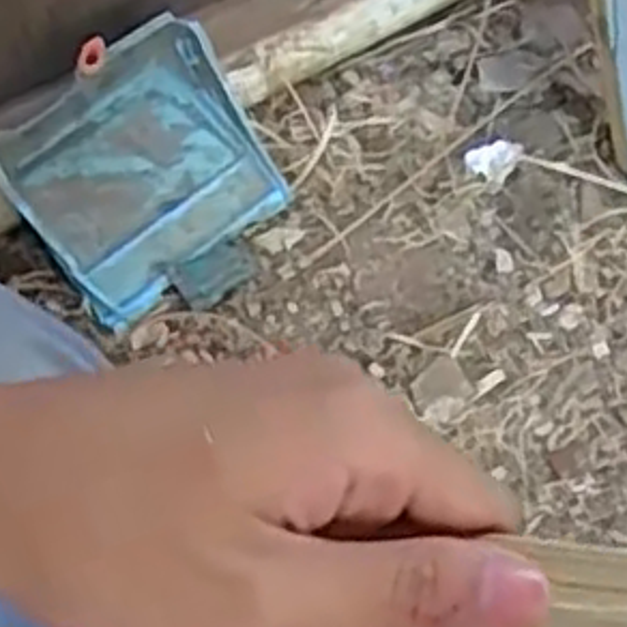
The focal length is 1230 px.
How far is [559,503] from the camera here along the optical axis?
4.237ft

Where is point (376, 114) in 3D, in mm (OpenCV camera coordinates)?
(83, -258, 1586)

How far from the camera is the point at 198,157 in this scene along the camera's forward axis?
4.918ft

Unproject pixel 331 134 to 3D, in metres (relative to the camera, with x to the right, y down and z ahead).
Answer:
(0.024, -0.230, 1.566)

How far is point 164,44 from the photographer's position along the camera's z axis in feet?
4.616

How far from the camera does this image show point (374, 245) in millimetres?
1488

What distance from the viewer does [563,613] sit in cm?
24.7

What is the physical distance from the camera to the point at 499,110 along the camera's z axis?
1611 mm

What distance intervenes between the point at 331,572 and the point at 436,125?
1396 millimetres

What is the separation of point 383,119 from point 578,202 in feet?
0.904

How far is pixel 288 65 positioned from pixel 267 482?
1.376m

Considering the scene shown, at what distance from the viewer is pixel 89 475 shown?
232mm

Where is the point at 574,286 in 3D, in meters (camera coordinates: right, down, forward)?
(0.312, -0.032, 1.450)

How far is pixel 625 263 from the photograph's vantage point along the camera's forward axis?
4.845 feet

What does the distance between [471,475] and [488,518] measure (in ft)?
0.034

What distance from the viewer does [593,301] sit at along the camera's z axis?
1.441 meters
